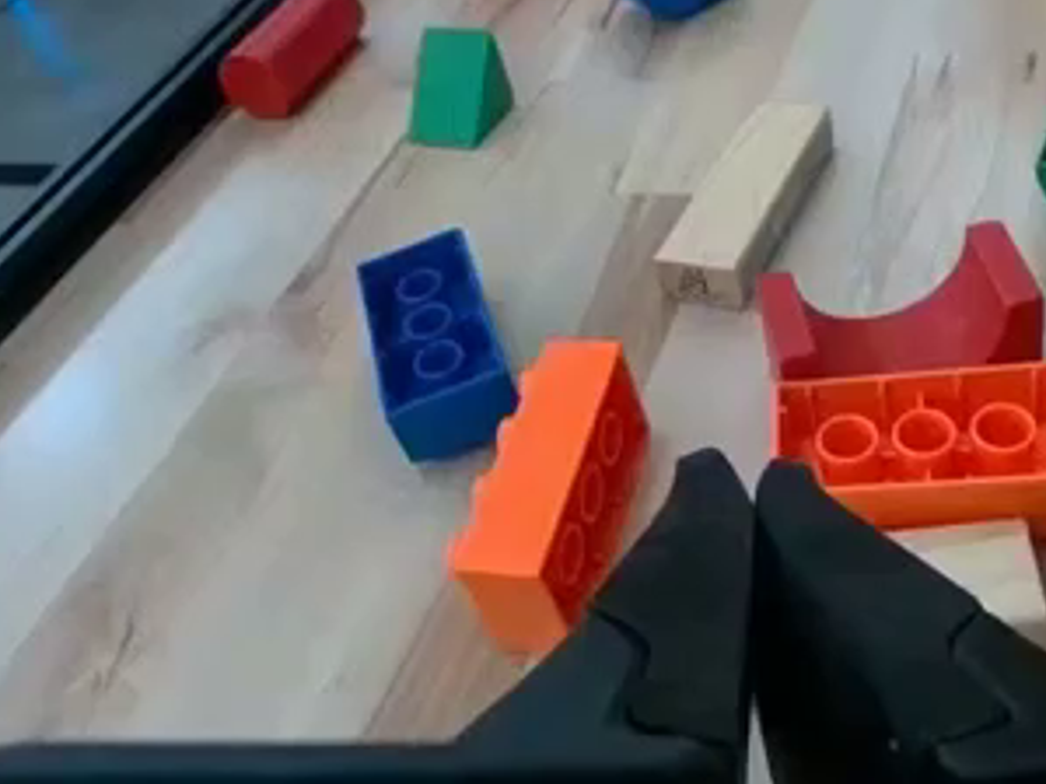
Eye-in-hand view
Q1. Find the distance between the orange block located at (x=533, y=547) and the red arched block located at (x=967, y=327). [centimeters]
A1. 11.2 centimeters

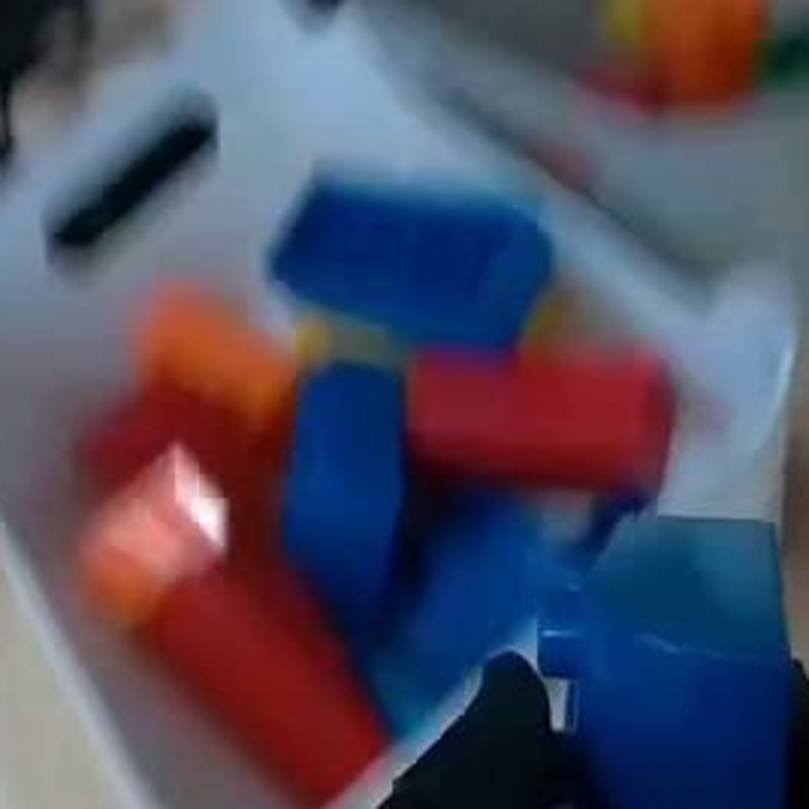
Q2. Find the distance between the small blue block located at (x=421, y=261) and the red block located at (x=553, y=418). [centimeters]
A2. 4.8 centimeters

